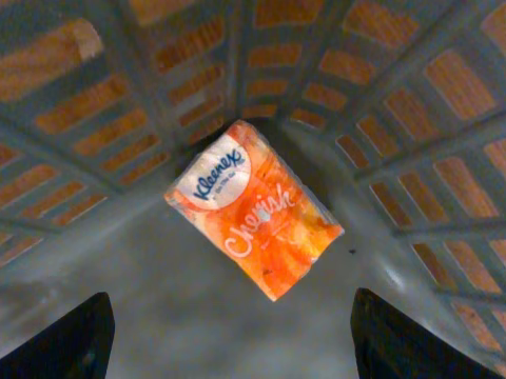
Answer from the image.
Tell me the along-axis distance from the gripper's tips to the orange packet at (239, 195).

~0.070 metres

